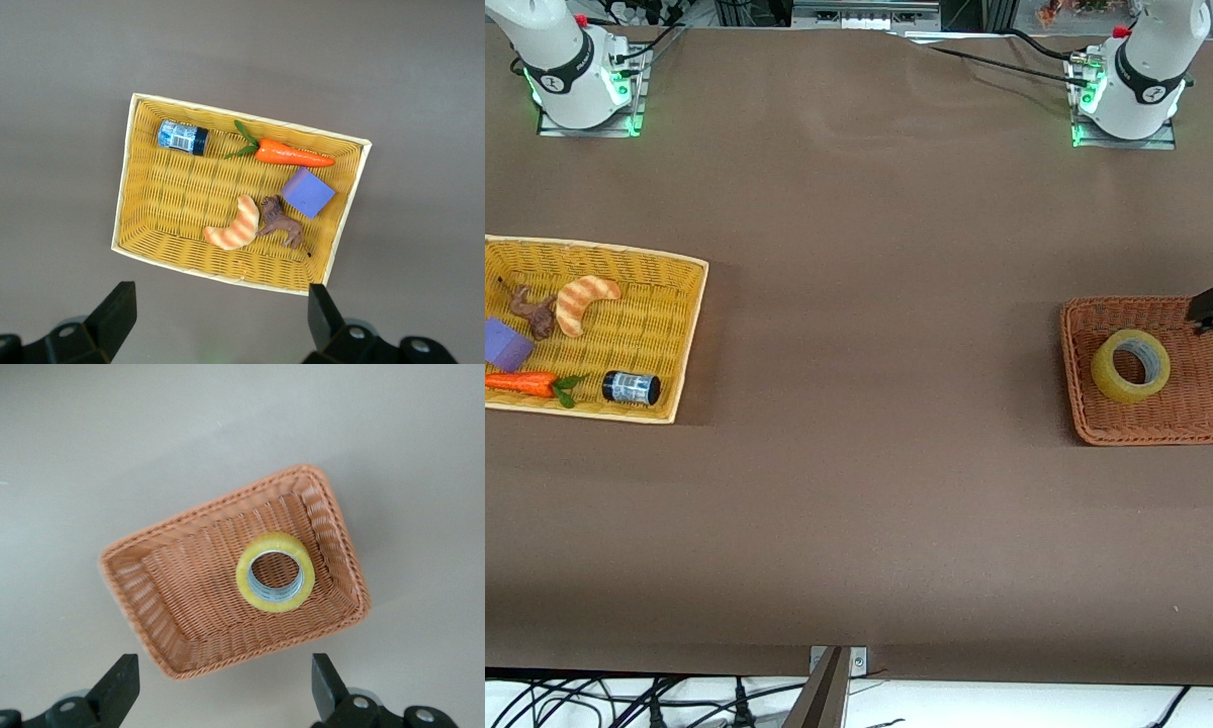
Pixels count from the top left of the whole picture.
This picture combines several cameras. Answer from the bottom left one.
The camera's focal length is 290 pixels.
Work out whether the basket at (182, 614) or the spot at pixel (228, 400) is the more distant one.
The basket at (182, 614) is further away.

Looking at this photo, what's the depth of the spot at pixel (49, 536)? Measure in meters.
0.482 meters, roughly.

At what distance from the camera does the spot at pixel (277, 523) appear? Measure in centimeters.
Maybe 44.4 centimeters.

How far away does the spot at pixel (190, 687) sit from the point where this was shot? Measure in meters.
It's 0.541 meters away.

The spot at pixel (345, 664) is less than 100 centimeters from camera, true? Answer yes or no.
Yes.

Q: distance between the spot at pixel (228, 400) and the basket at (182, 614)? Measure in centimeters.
They're about 34.1 centimeters apart.

